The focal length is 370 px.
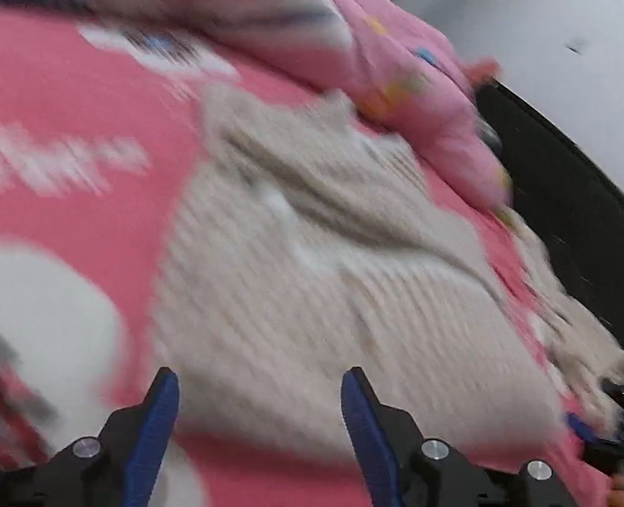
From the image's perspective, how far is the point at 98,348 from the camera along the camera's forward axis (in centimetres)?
14.5

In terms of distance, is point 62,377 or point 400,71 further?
point 400,71

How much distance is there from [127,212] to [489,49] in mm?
2132

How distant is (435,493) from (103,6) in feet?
2.290

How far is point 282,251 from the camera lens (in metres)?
0.235

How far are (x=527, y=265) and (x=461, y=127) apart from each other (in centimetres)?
37.7

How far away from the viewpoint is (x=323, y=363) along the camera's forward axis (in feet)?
0.638

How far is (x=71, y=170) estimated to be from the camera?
206 mm

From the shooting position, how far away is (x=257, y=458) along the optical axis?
0.528 ft

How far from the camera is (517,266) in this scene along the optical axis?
2.674 ft

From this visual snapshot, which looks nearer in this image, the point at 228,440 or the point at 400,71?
the point at 228,440

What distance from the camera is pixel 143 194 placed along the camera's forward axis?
234mm

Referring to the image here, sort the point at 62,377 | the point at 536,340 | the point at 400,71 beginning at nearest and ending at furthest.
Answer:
the point at 62,377 → the point at 536,340 → the point at 400,71

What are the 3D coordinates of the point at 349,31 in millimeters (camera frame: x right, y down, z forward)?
(91, -451, 660)

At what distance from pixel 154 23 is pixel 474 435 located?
29.65 inches

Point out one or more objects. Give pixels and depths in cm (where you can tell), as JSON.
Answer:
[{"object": "pink printed bedspread", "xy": [0, 122], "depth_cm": 19.0}, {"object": "beige ribbed knit sweater", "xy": [315, 268], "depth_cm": 24.6}, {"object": "rolled pink quilt", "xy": [255, 1], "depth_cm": 54.9}, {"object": "dark floor", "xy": [618, 243]}]

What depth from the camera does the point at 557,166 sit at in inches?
41.28

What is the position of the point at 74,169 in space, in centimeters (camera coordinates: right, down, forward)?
(-15.5, -6.1, 20.8)
